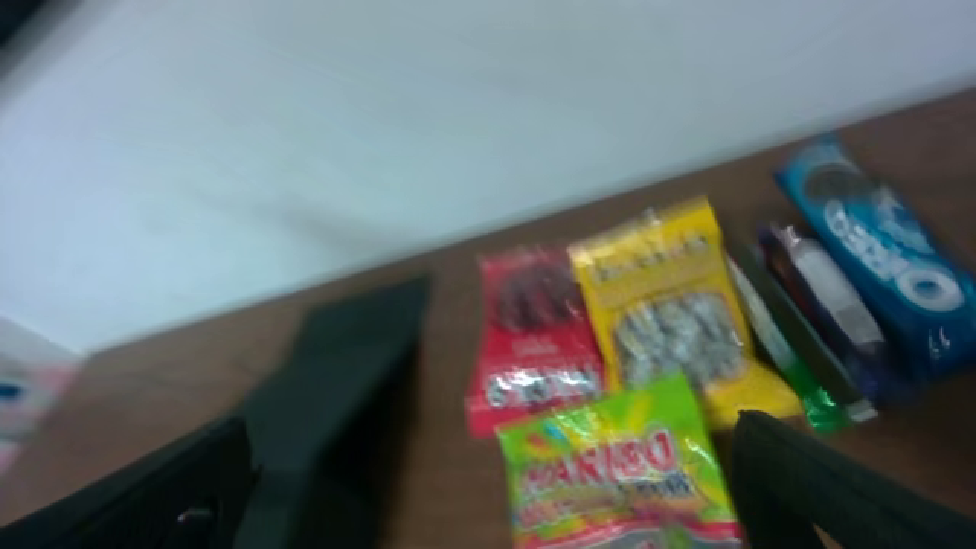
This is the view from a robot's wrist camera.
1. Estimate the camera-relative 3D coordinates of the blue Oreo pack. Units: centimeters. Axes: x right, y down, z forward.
(23.7, 1.0, 26.8)
